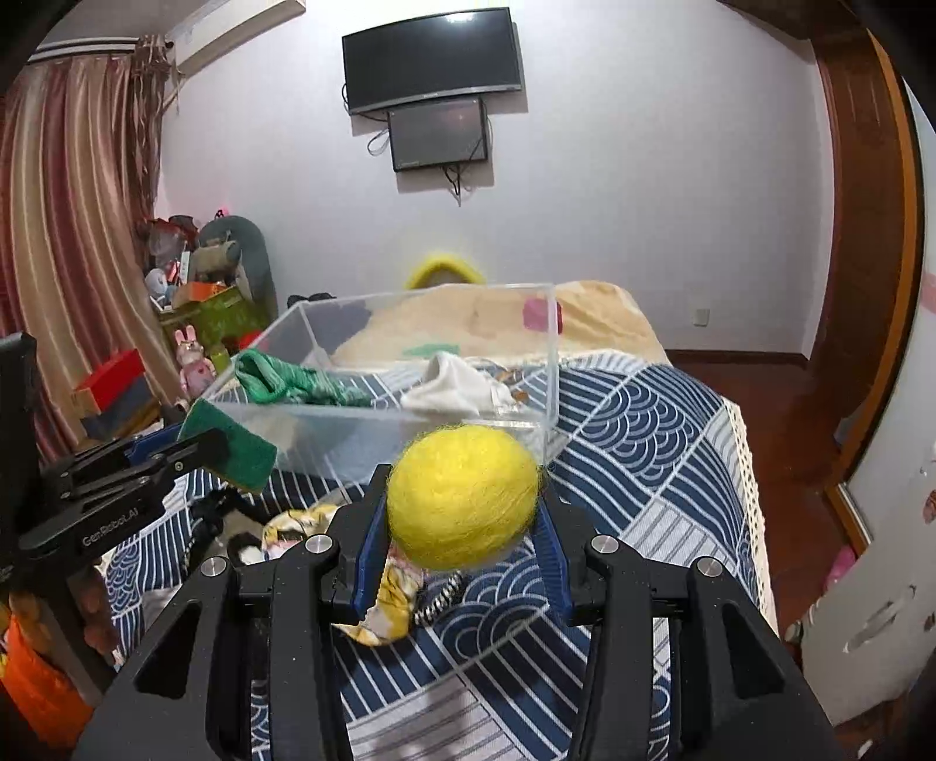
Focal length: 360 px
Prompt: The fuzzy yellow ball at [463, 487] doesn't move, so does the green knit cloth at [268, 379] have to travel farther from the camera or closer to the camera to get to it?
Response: Closer.

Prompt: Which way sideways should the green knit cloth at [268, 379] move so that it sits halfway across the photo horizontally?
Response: Right.

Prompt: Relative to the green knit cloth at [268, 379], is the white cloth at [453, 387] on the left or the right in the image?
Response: Right.

